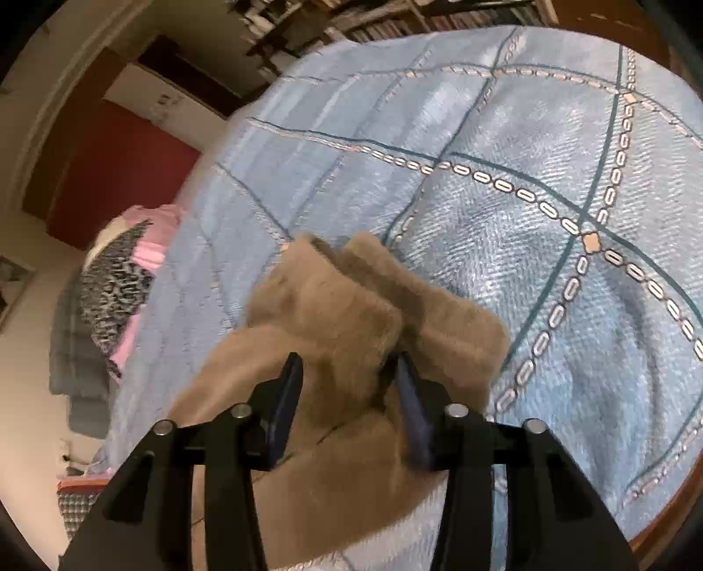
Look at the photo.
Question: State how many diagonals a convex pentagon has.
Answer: A convex pentagon has five diagonals.

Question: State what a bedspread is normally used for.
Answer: It is used to cover a bed, keeping it neat and adding some warmth.

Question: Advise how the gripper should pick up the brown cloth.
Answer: Pinch a raised fold of the fabric gently between the fingers and lift slowly so it doesn't slip out.

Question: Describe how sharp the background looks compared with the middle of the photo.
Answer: The background looks softer and blurrier than the middle of the photo.

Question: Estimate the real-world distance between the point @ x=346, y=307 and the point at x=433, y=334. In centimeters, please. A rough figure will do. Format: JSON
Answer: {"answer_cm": 4}

